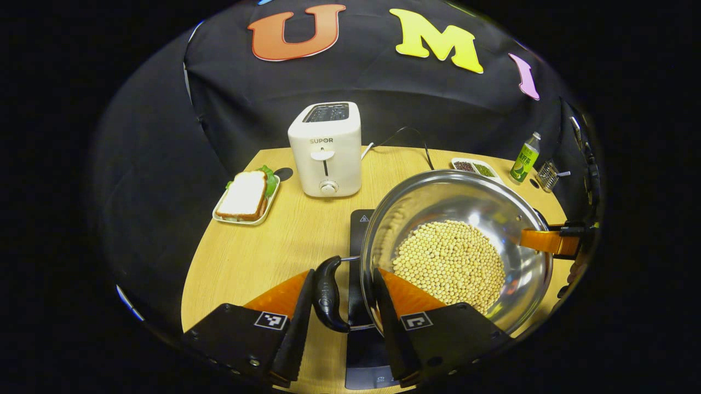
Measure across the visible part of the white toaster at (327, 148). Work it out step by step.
Actual size ≈ 10.6 cm
Opposite edges: (292, 150), (361, 148)
Size in the image = √((361 − 292)² + (150 − 148)²) = 69 px
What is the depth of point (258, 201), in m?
0.28
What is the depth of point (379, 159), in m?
0.44
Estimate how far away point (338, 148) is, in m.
0.25
